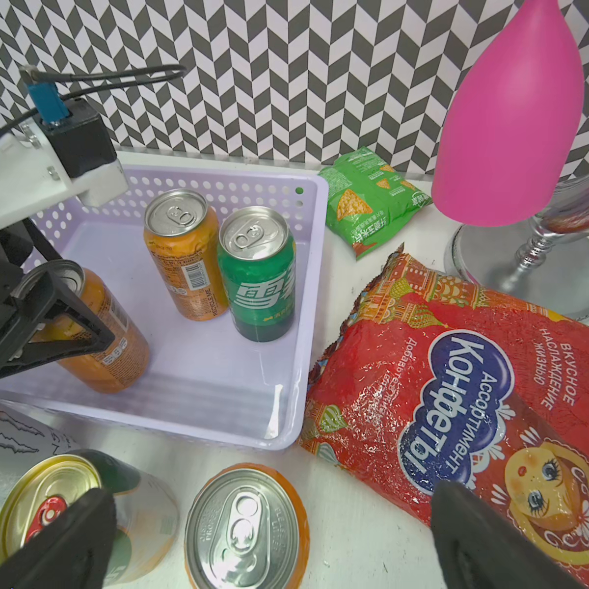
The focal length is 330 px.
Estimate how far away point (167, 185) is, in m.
0.368
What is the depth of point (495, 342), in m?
0.271
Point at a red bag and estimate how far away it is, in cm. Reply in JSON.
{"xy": [470, 398], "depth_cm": 25.0}
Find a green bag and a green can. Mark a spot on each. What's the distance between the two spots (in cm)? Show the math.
Green bag: pixel (368, 200), depth ≈ 39.2 cm
Green can: pixel (258, 276), depth ≈ 25.4 cm
Gap in the image plane ≈ 16.4 cm
Depth gap = 39.2 - 25.4 = 13.8 cm
Straight-line distance = √(gap in the image plane² + depth gap²) = √(16.4² + 13.8²) = 21.4 cm
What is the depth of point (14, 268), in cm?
17.5
